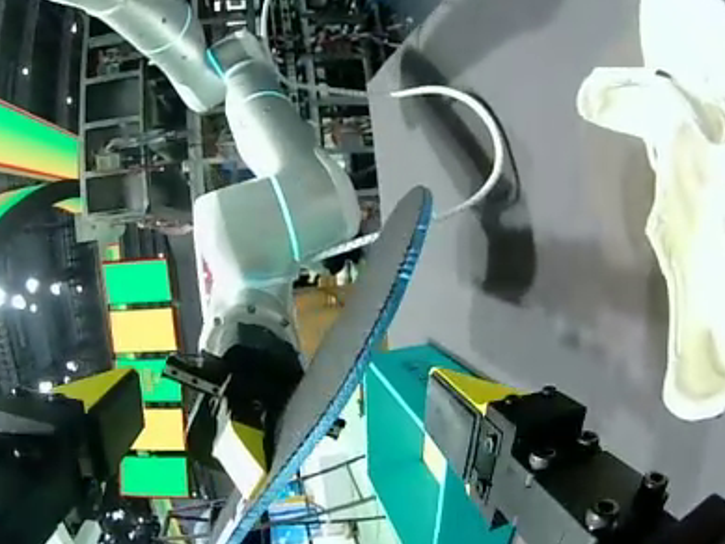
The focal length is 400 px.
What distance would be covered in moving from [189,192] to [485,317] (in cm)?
241.0

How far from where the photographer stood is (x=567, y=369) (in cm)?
40.8

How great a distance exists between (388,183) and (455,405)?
0.87 m

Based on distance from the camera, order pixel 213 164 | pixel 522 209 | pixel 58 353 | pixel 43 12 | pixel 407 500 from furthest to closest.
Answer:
pixel 58 353
pixel 43 12
pixel 213 164
pixel 407 500
pixel 522 209

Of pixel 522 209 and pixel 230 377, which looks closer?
pixel 230 377

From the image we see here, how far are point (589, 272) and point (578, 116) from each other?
160 millimetres

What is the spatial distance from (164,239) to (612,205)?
21.634ft

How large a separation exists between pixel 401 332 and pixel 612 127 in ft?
2.67

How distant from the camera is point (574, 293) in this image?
391 mm

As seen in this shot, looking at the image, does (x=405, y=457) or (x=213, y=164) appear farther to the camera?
(x=213, y=164)

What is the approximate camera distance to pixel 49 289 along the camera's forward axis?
458.9 centimetres

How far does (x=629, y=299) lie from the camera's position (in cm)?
31.4

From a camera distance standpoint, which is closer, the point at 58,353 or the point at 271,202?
the point at 271,202

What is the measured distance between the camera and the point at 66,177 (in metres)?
4.34

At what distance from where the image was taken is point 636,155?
28.1cm

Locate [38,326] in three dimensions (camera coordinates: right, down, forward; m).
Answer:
(-4.657, 0.956, 4.302)

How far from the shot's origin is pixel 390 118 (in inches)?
33.24

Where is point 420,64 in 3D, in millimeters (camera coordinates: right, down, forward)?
(119, -379, 656)

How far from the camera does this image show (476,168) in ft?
1.82

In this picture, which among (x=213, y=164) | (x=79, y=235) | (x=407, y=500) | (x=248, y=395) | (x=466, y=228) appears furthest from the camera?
(x=79, y=235)

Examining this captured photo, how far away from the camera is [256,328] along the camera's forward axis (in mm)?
312

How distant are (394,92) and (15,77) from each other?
5540mm

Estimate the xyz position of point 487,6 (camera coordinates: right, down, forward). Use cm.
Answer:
(18.3, -34.5, 42.3)
